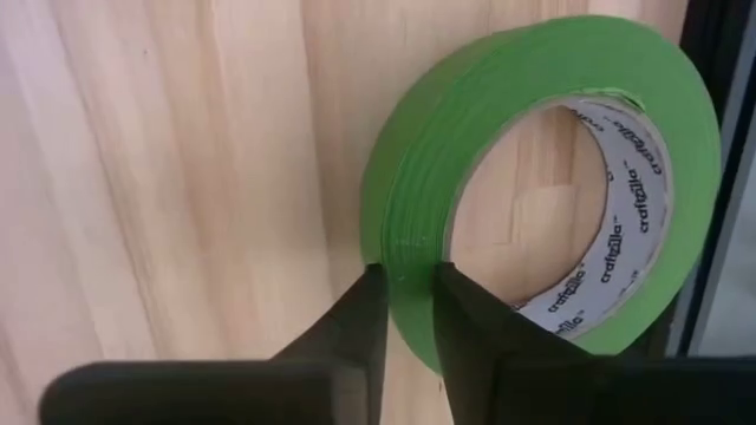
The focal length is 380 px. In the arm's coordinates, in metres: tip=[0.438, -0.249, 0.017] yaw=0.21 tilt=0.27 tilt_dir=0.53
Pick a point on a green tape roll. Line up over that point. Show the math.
Green tape roll: pixel (533, 177)
Going straight down, the gripper lands at: (411, 279)
Error right in the image ≈ 0.052 m
Error up in the image ≈ 0.024 m
Image right, in the arm's axes = (cos(yaw), sin(yaw)) = (cos(0.21), sin(0.21)) = (0.978, 0.208)
Image up, in the arm's axes = (-sin(yaw), cos(yaw)) = (-0.208, 0.978)
Move = error right × image right + error up × image up = 0.052 × (0.978, 0.208) + 0.024 × (-0.208, 0.978) = (0.046, 0.034) m
New position = tip + move = (0.438, -0.249) + (0.046, 0.034) = (0.484, -0.215) m
Length of the move = √(0.046² + 0.034²) = 0.057 m
Already lined up (within 0.02 m)? 0.057 ≥ 0.02, so no
